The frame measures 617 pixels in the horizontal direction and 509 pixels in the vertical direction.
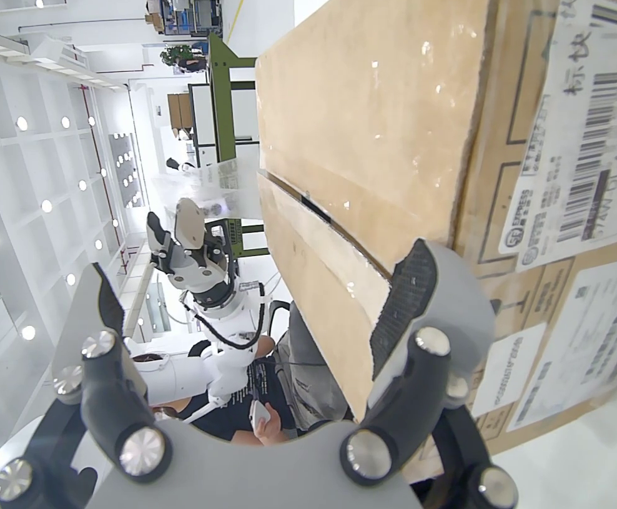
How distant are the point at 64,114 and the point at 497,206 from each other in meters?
7.59

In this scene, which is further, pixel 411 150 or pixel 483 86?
pixel 411 150

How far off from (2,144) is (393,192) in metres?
6.05

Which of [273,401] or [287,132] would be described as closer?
[287,132]

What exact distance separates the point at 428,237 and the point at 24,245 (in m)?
5.95

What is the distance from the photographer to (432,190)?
0.10m

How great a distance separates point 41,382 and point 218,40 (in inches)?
221.55

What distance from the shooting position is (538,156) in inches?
3.62

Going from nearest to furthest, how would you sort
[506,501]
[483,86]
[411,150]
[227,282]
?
[506,501]
[483,86]
[411,150]
[227,282]

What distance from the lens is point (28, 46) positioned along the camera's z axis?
12.438ft

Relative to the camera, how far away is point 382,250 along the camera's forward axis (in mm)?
135

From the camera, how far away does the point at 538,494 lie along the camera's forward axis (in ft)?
0.86

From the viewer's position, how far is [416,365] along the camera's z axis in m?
0.07

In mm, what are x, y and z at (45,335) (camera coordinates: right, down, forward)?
(-4337, 1357, 4226)

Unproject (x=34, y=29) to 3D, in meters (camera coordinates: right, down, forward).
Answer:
(-4.442, -3.702, 3.870)

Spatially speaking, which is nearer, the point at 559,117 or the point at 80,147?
the point at 559,117

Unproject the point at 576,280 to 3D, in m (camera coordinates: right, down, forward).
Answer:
(0.107, 0.011, 0.126)

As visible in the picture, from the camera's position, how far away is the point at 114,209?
20.454 ft

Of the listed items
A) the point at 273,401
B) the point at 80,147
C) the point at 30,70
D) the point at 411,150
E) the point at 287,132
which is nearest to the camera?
the point at 411,150

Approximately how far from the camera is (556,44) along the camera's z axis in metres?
0.08

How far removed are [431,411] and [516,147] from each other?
75 millimetres

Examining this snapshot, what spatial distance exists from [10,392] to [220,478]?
5.94 metres

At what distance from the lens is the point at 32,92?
4.30 m
